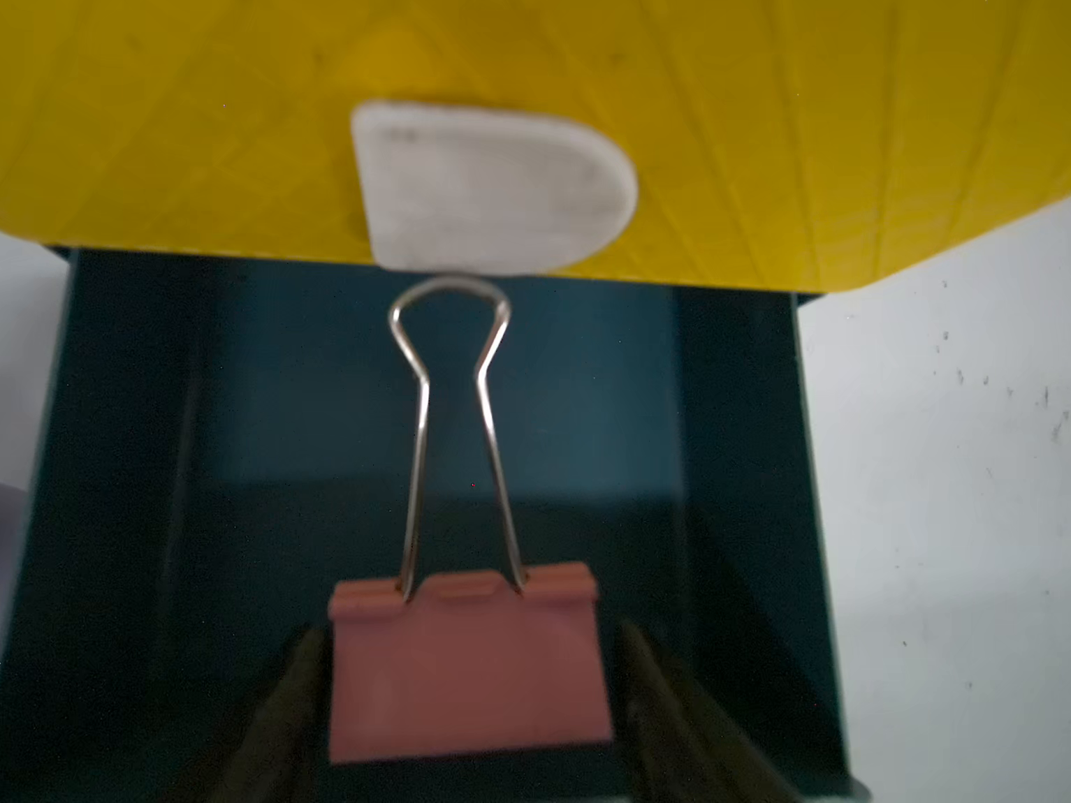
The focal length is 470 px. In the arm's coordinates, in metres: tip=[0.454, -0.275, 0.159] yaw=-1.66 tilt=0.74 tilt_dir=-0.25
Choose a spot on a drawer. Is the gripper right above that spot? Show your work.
Drawer: pixel (226, 455)
Spot straight below the gripper: (473, 640)
Offset right in the image: about -0.074 m
Offset up in the image: about 0.041 m
Image right, in the arm's axes = (cos(yaw), sin(yaw)) = (cos(-1.66), sin(-1.66)) = (-0.089, -0.996)
Image up, in the arm's axes = (-sin(yaw), cos(yaw)) = (0.996, -0.089)
Move = offset right * image right + offset up * image up = -0.074 * (-0.089, -0.996) + 0.041 * (0.996, -0.089) = (0.047, 0.070) m
Target = tip + move = (0.454, -0.275) + (0.047, 0.070) = (0.501, -0.205) m
Distance to move = sqrt(0.047^2 + 0.070^2) = 0.084 m
Lined up (within 0.02 m)? 0.084 >= 0.02, so no
